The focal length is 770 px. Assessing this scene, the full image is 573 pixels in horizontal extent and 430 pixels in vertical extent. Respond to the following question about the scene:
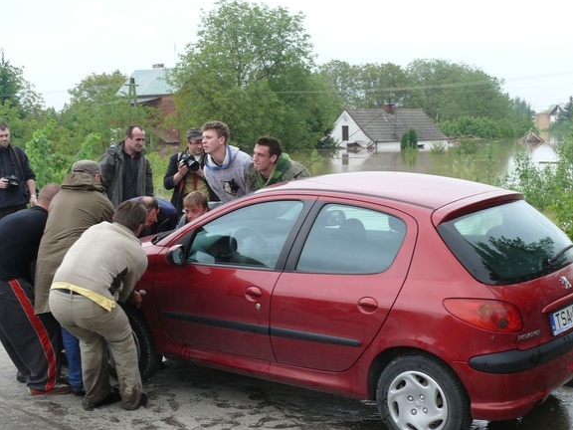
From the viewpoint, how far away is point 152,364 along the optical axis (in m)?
6.11

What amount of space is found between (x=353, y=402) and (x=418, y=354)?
1.27m

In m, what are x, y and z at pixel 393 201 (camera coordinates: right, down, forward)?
(0.67, -0.08, 4.88)

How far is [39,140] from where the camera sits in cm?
1436

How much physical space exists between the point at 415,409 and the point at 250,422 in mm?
1237

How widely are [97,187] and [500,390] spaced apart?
11.0ft

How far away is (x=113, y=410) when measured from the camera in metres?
5.63

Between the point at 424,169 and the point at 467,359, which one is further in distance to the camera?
the point at 424,169

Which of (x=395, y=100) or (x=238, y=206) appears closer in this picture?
(x=238, y=206)

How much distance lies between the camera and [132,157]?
29.5ft

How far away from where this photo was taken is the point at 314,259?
16.5 feet

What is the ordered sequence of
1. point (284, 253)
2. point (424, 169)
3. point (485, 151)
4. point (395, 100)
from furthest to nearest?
point (395, 100) → point (424, 169) → point (485, 151) → point (284, 253)

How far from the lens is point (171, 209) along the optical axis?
727 centimetres

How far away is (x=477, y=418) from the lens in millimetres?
4434

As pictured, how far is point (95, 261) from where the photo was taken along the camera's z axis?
17.1 ft

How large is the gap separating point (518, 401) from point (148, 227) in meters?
3.70

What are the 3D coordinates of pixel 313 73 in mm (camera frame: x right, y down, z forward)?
(2199, -11403, 62424)

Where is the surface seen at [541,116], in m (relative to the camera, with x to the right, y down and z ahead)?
(23.89, -9.17, 72.76)

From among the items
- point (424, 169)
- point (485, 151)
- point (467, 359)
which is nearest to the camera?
point (467, 359)

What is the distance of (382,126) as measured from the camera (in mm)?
61452

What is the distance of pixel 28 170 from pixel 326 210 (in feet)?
19.0

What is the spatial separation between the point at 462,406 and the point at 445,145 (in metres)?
40.1

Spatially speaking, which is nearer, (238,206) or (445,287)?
(445,287)
